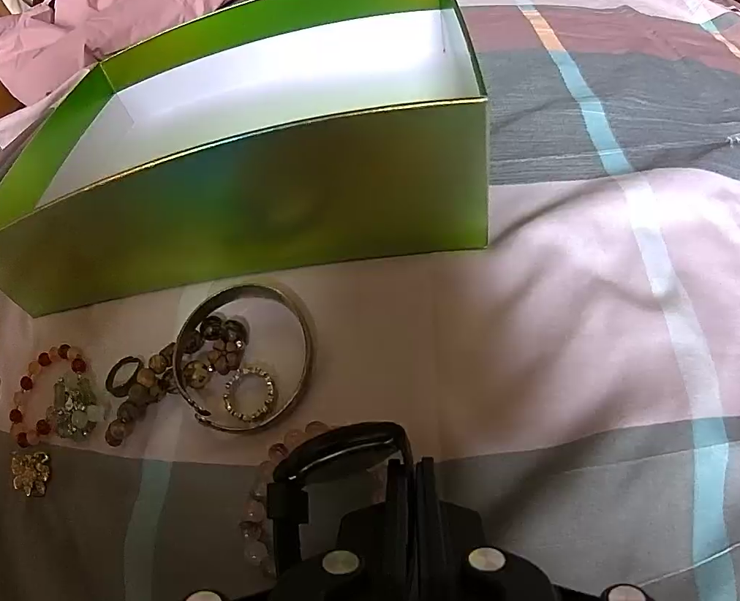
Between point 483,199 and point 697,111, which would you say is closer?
point 483,199

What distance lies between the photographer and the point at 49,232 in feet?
0.56

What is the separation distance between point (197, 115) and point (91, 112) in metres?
0.09

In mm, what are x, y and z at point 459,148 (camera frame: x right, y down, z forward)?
(29, -51, 143)

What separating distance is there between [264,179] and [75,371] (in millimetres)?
143

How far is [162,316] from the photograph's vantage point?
201 millimetres

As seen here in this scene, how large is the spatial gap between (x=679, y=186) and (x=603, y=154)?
44mm

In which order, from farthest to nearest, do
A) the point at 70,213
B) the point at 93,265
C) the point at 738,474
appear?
1. the point at 93,265
2. the point at 70,213
3. the point at 738,474

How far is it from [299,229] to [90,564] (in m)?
0.17

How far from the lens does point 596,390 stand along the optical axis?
0.14 meters

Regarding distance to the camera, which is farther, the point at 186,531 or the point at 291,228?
the point at 291,228

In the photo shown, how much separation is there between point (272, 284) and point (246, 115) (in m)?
0.16

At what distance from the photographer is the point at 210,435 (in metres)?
0.16

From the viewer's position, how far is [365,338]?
6.73 inches

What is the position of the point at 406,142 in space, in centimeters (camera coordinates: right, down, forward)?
(1.1, -5.2, 14.2)

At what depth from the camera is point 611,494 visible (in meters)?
0.12

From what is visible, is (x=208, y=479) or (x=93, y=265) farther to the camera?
(x=93, y=265)

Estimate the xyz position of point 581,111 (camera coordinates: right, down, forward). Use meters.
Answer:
(0.121, -0.117, 0.231)

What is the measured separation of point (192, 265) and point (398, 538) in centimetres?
15.7

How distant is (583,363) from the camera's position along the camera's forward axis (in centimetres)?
14.6

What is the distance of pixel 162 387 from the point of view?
0.573 feet

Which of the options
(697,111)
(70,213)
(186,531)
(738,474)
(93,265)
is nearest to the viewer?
(738,474)

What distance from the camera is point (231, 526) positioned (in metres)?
0.14
